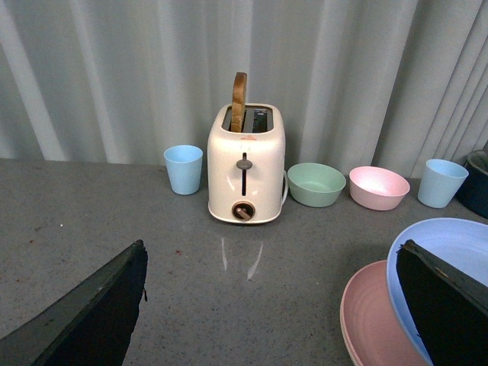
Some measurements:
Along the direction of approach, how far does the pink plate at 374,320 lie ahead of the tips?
17.6 cm
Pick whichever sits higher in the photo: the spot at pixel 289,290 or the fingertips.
the fingertips
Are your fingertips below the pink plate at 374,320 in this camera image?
no
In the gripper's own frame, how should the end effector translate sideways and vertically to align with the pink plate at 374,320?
16.0 cm right / 27.6 cm down
